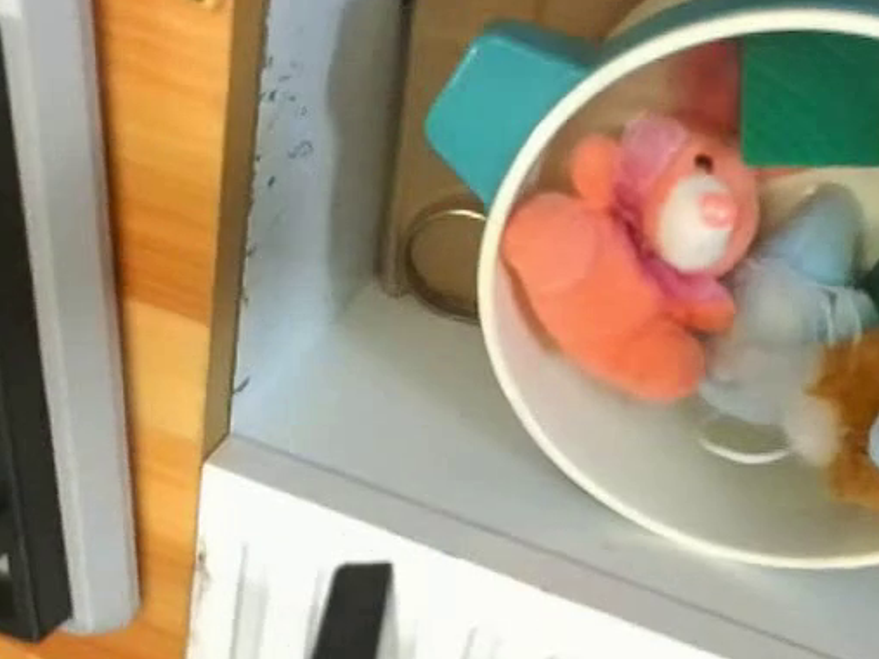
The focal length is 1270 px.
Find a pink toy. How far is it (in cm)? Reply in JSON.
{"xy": [619, 247], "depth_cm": 25.8}
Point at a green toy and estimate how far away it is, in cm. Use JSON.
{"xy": [820, 78], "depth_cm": 24.5}
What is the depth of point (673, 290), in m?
0.264
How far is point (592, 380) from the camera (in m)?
0.286
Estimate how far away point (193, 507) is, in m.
0.281
